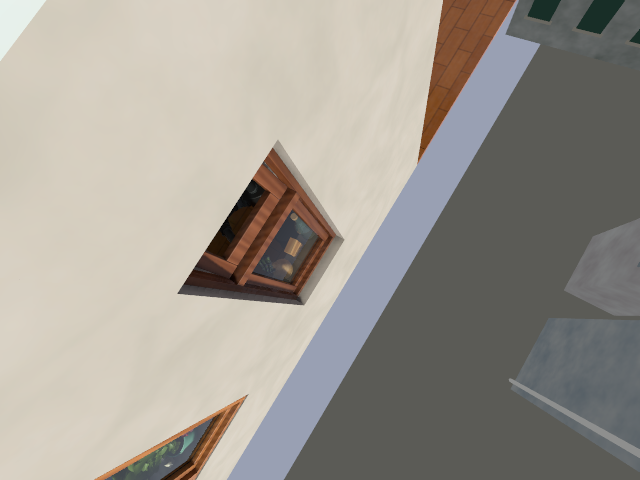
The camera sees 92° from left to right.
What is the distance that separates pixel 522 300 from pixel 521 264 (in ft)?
4.030

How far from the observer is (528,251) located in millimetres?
10662

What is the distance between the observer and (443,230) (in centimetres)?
1147.1

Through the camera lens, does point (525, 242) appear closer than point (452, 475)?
No

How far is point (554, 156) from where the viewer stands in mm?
11176

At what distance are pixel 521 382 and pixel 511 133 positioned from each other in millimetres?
8811

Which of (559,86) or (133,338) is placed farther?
(559,86)

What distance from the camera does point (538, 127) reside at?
11.538 m

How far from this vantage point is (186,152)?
0.618 meters

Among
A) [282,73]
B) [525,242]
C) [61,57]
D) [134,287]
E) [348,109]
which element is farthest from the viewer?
[525,242]

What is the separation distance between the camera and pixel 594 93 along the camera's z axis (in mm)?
11359

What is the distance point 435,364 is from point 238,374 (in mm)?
10593

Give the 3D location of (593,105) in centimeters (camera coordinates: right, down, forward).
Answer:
(1003.3, -493.4, 1127.1)

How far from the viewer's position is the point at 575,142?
437.88 inches

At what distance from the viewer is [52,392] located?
2.072ft

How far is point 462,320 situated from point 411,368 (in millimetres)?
2427

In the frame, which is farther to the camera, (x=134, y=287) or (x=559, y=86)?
(x=559, y=86)

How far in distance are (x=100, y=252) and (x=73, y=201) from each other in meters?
0.119

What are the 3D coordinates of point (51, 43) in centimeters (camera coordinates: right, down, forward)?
(-32.5, -23.8, 37.2)

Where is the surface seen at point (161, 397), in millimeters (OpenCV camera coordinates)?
(-525, 522, 1018)

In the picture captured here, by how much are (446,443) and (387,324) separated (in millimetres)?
4063

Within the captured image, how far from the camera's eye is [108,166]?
1.645 ft

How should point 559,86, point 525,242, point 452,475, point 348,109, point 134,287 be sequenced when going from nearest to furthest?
1. point 134,287
2. point 348,109
3. point 452,475
4. point 525,242
5. point 559,86
